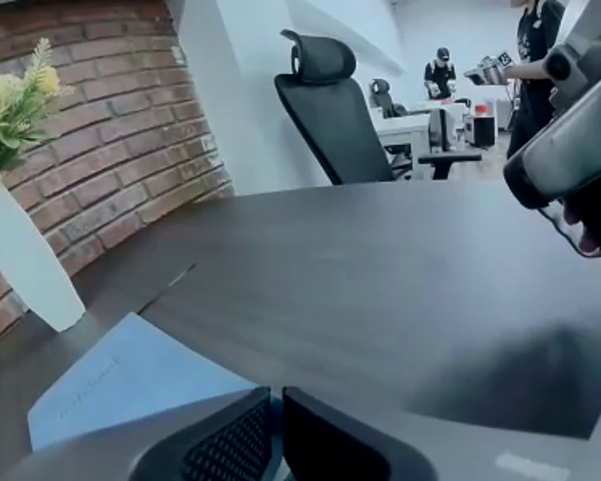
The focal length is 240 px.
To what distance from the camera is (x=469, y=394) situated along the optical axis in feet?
0.318

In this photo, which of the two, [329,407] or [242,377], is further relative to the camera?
[242,377]

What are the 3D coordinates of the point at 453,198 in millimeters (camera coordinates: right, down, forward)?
(198, -58, 296)

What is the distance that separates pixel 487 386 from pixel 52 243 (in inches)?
27.35

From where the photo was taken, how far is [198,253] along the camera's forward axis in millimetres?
328

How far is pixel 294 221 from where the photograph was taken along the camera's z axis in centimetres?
34.3

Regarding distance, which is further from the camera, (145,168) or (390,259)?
(145,168)

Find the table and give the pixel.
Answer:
[398,271]

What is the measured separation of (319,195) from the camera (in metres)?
0.420

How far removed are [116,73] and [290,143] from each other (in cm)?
55.4

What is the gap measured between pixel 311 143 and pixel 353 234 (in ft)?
1.449

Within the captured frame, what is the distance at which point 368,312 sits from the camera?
16.5 centimetres

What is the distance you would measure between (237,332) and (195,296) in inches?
3.26

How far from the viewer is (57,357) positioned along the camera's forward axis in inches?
7.02

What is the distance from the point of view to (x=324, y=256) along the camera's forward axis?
24.3 centimetres

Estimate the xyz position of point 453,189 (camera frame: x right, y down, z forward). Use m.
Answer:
(0.216, -0.077, 0.322)

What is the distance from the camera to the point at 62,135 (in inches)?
15.17

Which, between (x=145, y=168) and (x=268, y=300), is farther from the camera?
(x=145, y=168)
